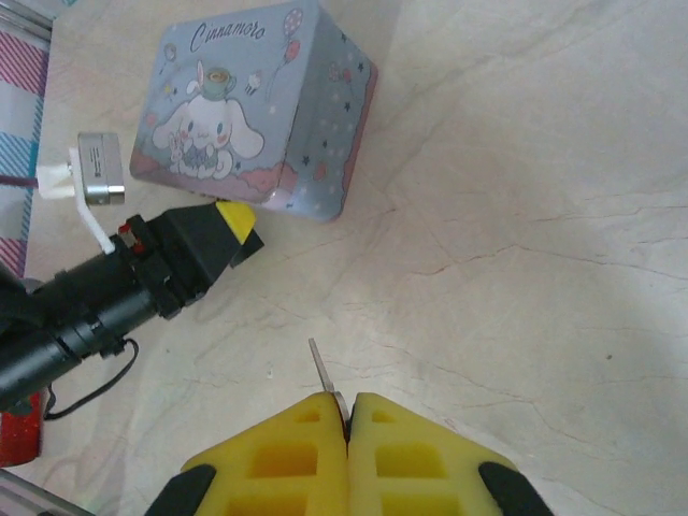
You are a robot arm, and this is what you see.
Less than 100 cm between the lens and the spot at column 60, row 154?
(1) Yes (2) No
1
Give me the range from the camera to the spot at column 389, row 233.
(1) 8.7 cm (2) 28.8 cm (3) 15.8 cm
2
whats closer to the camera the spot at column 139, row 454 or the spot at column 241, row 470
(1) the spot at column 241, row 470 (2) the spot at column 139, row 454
1
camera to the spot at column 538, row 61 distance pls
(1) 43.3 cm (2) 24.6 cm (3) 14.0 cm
2
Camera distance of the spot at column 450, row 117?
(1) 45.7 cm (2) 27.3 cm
2
